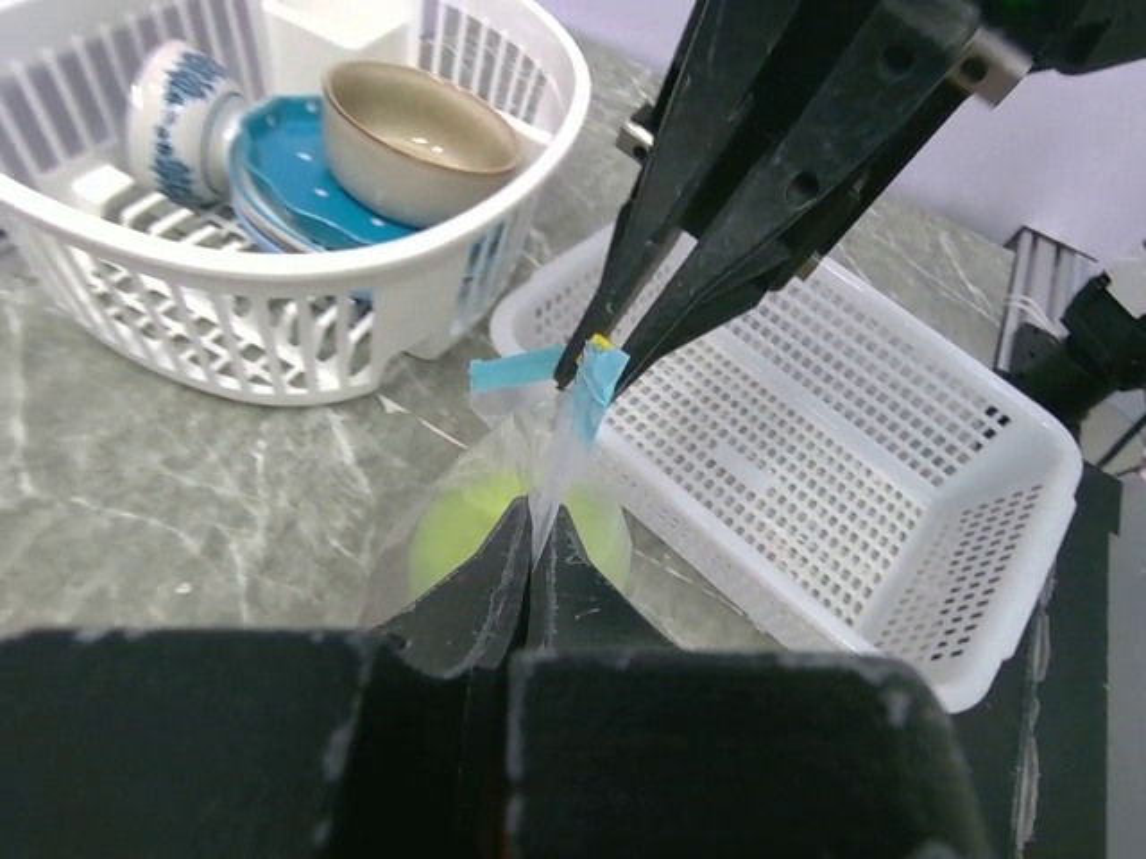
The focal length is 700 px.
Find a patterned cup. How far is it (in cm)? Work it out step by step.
Location: (181, 111)
Opposite edges: (165, 195), (200, 52)
Apparent size = sqrt((200 - 165)**2 + (195 - 52)**2) = 147 px
True size ~ 10.3 cm
Distance from the camera = focal length * true size / apparent size = 700 * 10.3 / 147 = 49.0 cm
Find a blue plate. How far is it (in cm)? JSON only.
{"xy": [296, 170], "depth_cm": 49.6}
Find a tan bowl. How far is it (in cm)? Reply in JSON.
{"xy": [414, 126], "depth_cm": 55.6}
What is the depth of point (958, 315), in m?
0.707
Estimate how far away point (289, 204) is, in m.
0.444
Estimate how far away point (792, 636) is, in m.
0.427
